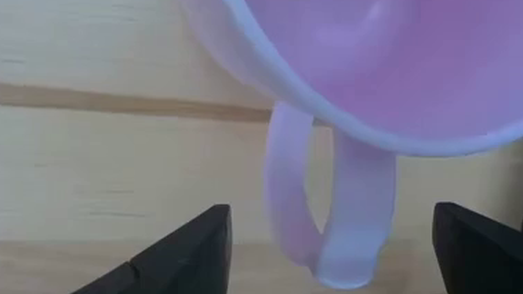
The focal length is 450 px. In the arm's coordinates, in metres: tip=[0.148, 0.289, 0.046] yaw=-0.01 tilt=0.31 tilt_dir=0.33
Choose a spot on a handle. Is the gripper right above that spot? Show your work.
Handle: at (338, 251)
Where the gripper would land: (333, 218)
Error right in the image ≈ -0.005 m
Error up in the image ≈ -0.001 m
Image right, in the arm's axes = (cos(yaw), sin(yaw)) = (cos(-0.01), sin(-0.01)) = (1.000, -0.010)
Image up, in the arm's axes = (-sin(yaw), cos(yaw)) = (0.010, 1.000)
Move = error right × image right + error up × image up = -0.005 × (1.000, -0.010) + (-0.001) × (0.010, 1.000) = (-0.005, -0.001) m
Target = tip + move = (0.148, 0.289) + (-0.005, -0.001) = (0.143, 0.288) m
Length of the move = √((-0.005)² + (-0.001)²) = 0.005 m
Lined up (within 0.02 m)? 0.005 < 0.02, so yes
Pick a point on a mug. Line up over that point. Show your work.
Mug: at (424, 13)
Where the gripper would land: (333, 218)
Error right in the image ≈ 0.049 m
Error up in the image ≈ 0.049 m
Image right, in the arm's axes = (cos(yaw), sin(yaw)) = (cos(-0.01), sin(-0.01)) = (1.000, -0.010)
Image up, in the arm's axes = (-sin(yaw), cos(yaw)) = (0.010, 1.000)
Move = error right × image right + error up × image up = 0.049 × (1.000, -0.010) + 0.049 × (0.010, 1.000) = (0.049, 0.049) m
Target = tip + move = (0.148, 0.289) + (0.049, 0.049) = (0.197, 0.338) m
Length of the move = √(0.049² + 0.049²) = 0.069 m
Lined up already (within 0.02 m)? 0.069 ≥ 0.02, so no
